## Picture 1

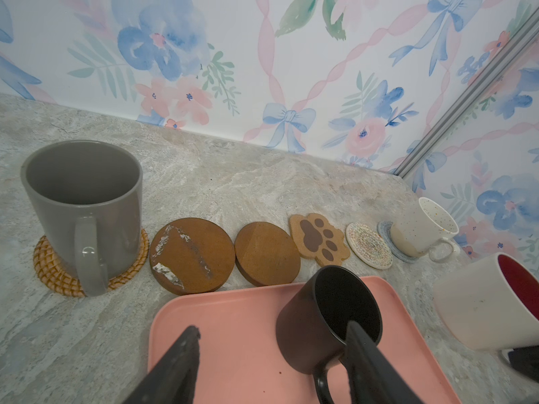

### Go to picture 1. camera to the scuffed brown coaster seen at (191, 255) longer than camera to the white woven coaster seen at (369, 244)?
No

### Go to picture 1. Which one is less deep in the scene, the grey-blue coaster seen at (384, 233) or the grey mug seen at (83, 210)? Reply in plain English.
Between the grey-blue coaster seen at (384, 233) and the grey mug seen at (83, 210), the one more in the foreground is the grey mug.

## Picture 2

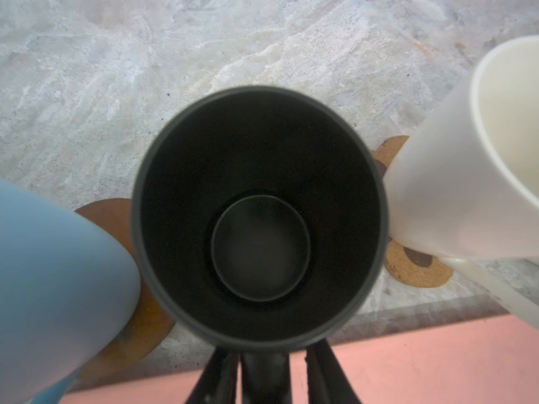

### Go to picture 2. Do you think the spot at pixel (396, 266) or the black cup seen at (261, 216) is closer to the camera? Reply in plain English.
Of the two, the spot at pixel (396, 266) and the black cup seen at (261, 216), the one nearest the camera is the black cup seen at (261, 216).

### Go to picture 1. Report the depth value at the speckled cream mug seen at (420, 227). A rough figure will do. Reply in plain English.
From where the picture was taken, the speckled cream mug seen at (420, 227) is about 0.44 m away.

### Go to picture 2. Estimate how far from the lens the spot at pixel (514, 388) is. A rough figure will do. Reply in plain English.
The distance from the camera to the spot at pixel (514, 388) is 0.15 m.

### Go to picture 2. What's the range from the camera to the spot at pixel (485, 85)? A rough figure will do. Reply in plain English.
The camera's distance to the spot at pixel (485, 85) comes out to 0.11 m.

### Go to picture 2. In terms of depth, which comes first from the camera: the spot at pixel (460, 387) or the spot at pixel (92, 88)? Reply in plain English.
Between the spot at pixel (460, 387) and the spot at pixel (92, 88), the lens is nearest to the spot at pixel (460, 387).

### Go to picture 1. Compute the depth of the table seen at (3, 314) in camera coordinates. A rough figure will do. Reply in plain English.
Measured from the camera, the table seen at (3, 314) is 0.20 m away.

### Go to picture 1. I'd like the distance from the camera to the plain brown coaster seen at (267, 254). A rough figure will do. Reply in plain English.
The plain brown coaster seen at (267, 254) appears at a camera distance of 0.34 m.

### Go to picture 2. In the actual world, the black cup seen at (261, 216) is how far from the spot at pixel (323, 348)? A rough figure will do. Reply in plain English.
Measured in 3D, the distance from the black cup seen at (261, 216) to the spot at pixel (323, 348) is 0.08 m.

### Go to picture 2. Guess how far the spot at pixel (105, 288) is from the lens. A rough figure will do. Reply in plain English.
The depth at the spot at pixel (105, 288) is 0.10 m.

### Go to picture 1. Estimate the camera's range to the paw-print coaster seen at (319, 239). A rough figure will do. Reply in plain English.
From where the picture was taken, the paw-print coaster seen at (319, 239) is about 0.42 m away.

